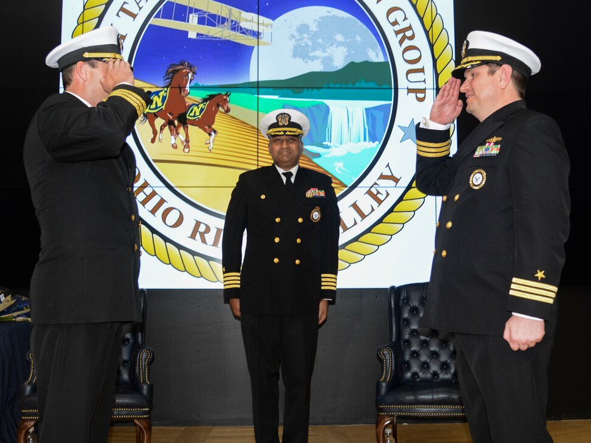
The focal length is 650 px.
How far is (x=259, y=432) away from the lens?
119 inches

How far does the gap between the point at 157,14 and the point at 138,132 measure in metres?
0.76

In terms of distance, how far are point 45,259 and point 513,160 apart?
4.29 feet

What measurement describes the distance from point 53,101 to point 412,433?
9.79 feet

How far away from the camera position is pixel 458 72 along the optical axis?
6.73ft

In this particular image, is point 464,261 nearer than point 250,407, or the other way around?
point 464,261

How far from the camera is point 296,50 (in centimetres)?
415

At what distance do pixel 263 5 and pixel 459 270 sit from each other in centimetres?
285

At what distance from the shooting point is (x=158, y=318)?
4006 mm

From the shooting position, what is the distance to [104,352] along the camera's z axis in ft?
5.86

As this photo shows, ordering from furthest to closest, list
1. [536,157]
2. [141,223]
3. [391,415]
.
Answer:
[141,223]
[391,415]
[536,157]

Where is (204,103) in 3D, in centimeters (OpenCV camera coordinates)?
(-57, -75, 408)

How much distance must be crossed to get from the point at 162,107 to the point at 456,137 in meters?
1.88

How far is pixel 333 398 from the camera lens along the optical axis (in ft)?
13.1

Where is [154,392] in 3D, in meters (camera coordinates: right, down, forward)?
(-0.87, 1.05, 3.97)

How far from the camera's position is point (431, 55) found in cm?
418

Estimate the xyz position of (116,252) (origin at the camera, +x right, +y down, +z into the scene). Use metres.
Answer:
(-0.50, 0.09, 1.80)

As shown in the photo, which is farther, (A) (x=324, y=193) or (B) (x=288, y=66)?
(B) (x=288, y=66)

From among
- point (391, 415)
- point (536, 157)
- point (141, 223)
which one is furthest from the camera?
point (141, 223)

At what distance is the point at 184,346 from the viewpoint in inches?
158

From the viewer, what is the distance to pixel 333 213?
336cm

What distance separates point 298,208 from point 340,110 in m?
1.11

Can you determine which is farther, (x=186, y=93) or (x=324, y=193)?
(x=186, y=93)
